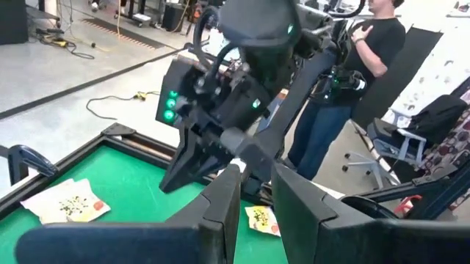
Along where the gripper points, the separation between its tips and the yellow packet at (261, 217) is 325 millimetres.
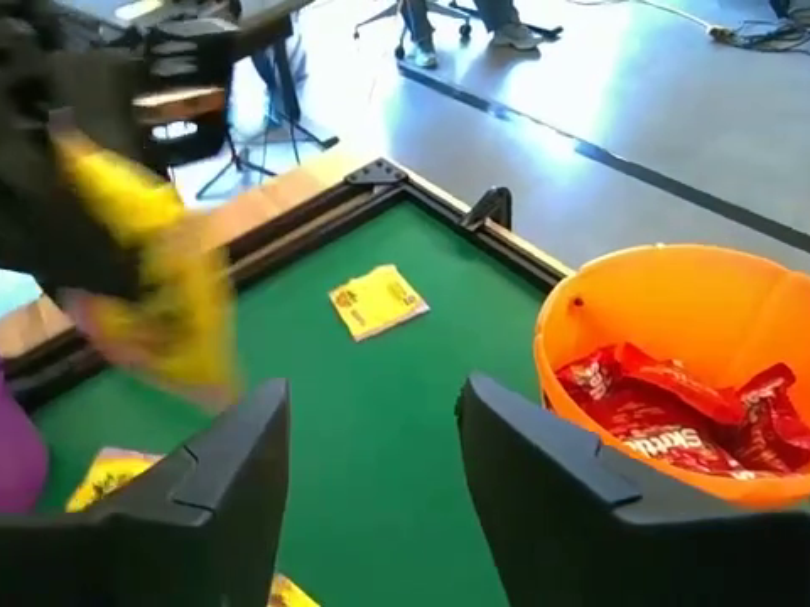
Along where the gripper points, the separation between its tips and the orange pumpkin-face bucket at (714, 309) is 253 millimetres.
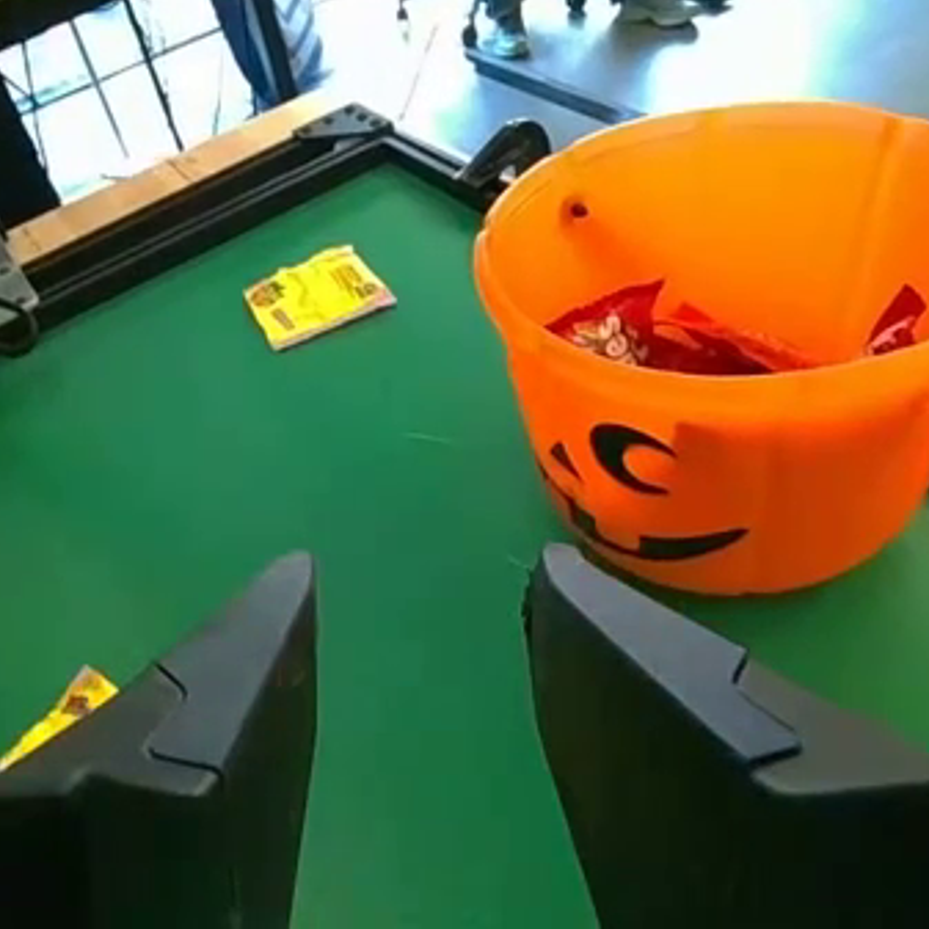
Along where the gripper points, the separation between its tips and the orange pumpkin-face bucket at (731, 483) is 165 millimetres.
